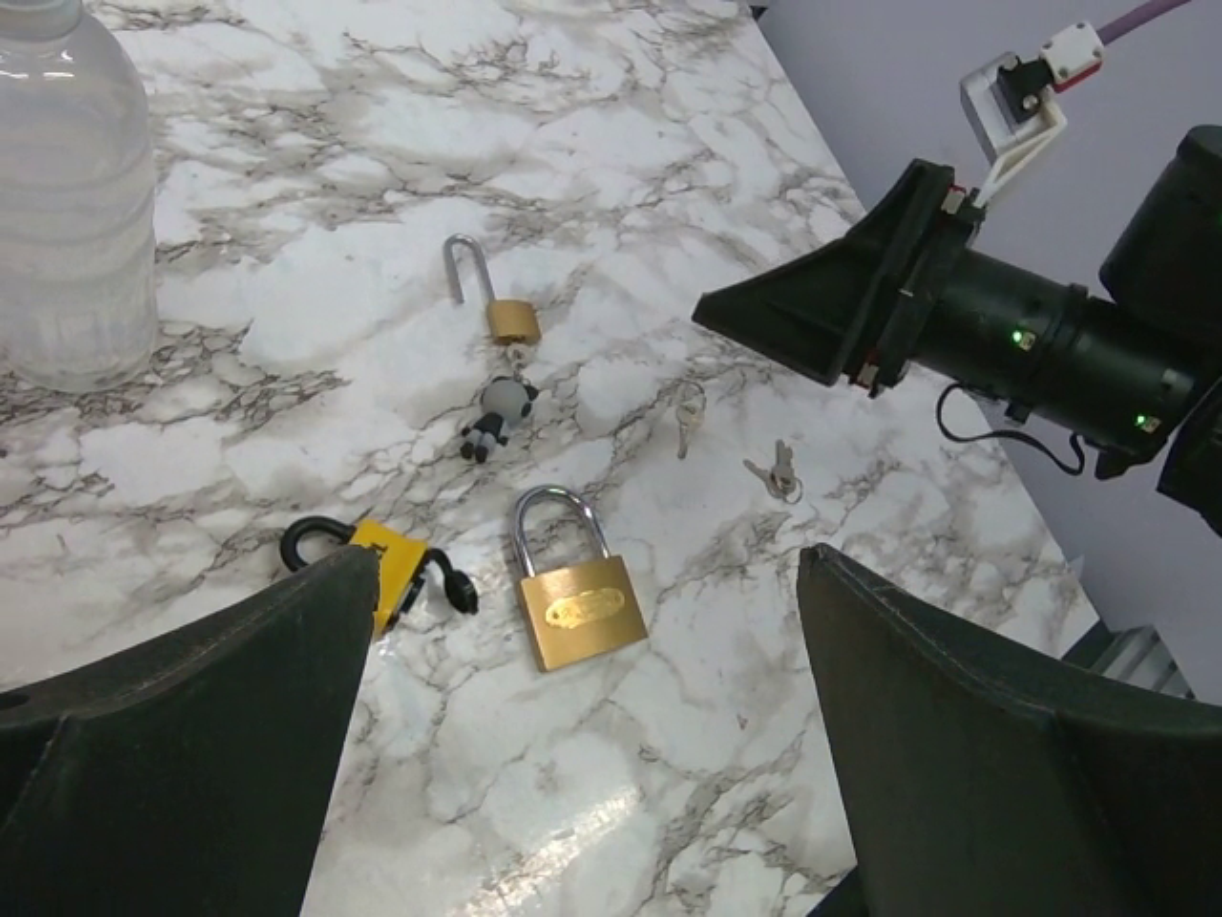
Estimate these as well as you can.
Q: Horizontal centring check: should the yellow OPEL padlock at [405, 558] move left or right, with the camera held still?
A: Right
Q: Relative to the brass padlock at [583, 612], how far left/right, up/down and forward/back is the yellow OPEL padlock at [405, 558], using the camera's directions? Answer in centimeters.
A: Left by 8.3 cm, up by 3.5 cm, back by 4.9 cm
